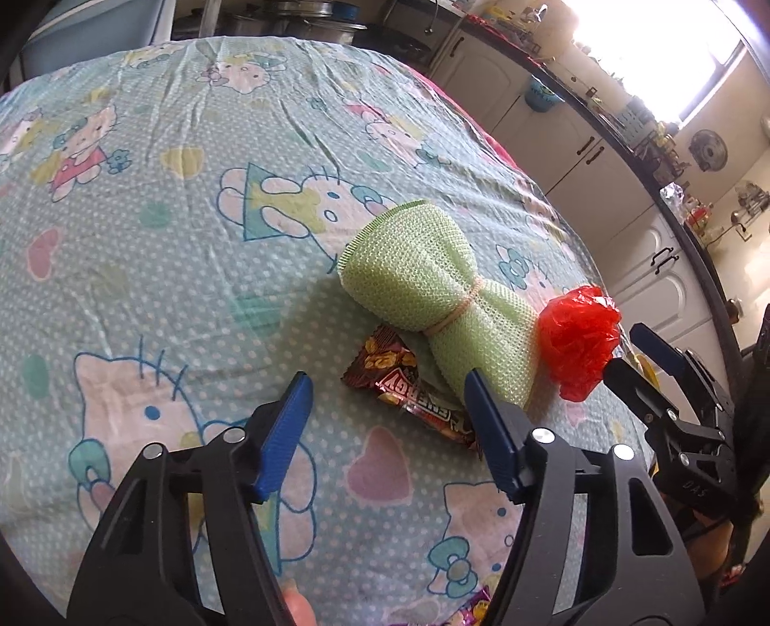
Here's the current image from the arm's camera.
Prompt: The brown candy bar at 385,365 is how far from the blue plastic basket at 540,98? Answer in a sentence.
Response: They're about 134.2 cm apart.

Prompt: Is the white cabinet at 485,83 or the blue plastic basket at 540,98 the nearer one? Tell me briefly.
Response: The blue plastic basket, by the look of it.

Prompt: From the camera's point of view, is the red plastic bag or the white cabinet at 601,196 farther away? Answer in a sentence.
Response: The white cabinet is further.

